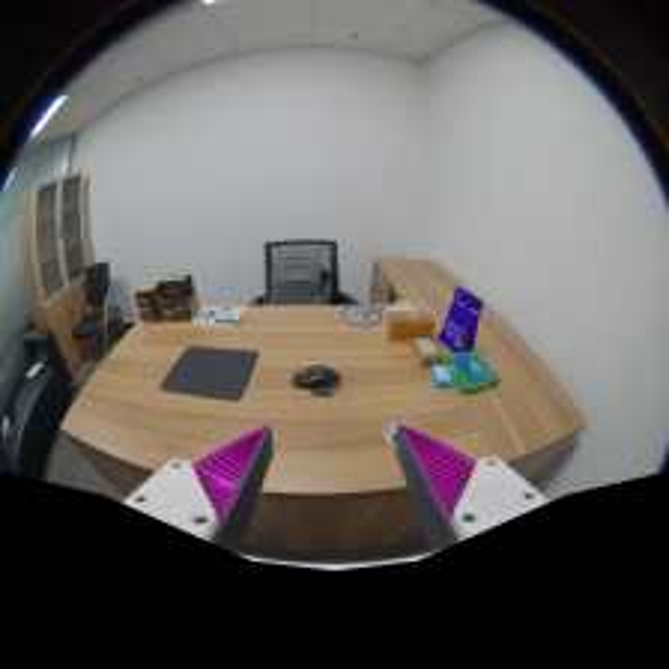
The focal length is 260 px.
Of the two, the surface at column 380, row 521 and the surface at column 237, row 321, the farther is the surface at column 237, row 321.
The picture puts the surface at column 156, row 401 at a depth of 542 mm.
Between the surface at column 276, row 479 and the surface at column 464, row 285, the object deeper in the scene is the surface at column 464, row 285.
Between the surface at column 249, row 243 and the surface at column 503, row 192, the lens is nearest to the surface at column 503, row 192.
